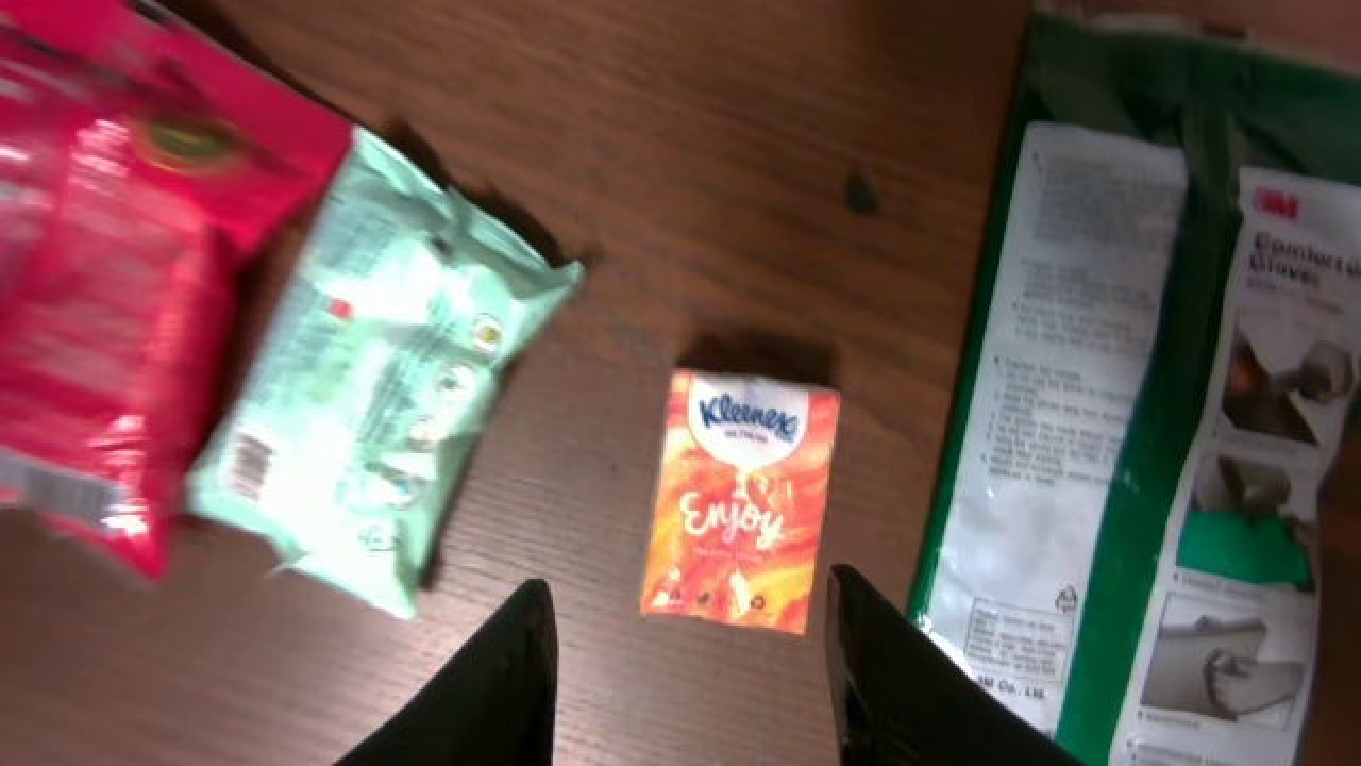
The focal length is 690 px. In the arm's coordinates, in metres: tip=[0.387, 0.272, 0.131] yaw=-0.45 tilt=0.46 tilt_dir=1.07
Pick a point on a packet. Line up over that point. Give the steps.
Packet: pixel (738, 507)
Where the gripper would land: (666, 510)
Gap right in the picture ≈ 0.021 m
Gap up in the picture ≈ 0.000 m
Picture right, in the arm's axes = (cos(yaw), sin(yaw)) = (cos(-0.45), sin(-0.45)) = (0.900, -0.435)
Picture up, in the arm's axes = (-sin(yaw), cos(yaw)) = (0.435, 0.900)
Move = gap right × picture right + gap up × picture up = 0.021 × (0.900, -0.435) + 0.000 × (0.435, 0.900) = (0.019, -0.009) m
Target = tip + move = (0.387, 0.272) + (0.019, -0.009) = (0.406, 0.263) m
Length of the move = √(0.019² + (-0.009)²) = 0.021 m
Lined up already (within 0.02 m)? 0.021 ≥ 0.02, so no
